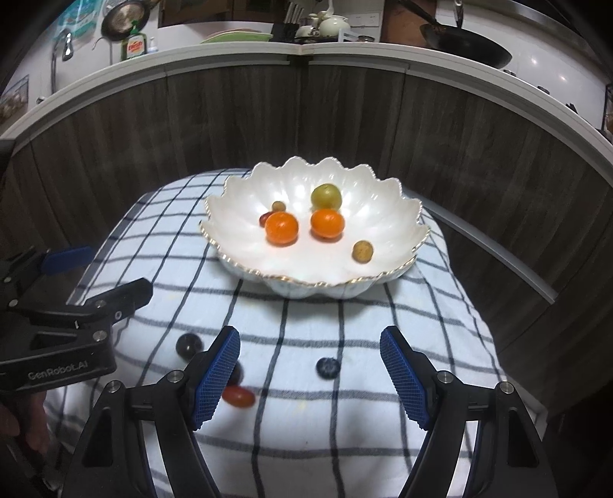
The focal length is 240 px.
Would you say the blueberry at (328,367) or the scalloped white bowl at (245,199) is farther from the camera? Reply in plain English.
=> The scalloped white bowl is more distant.
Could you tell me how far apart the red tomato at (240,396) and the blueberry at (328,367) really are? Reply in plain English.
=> About 7.9 cm apart.
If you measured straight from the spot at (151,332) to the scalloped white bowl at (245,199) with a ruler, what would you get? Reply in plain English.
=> Around 23.2 cm, point to point.
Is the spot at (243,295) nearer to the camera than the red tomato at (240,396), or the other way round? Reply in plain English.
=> The red tomato at (240,396), I think.
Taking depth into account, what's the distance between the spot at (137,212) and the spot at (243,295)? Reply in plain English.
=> 31.5 cm or so.
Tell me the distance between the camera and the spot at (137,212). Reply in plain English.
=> The spot at (137,212) sits about 36.3 cm away.
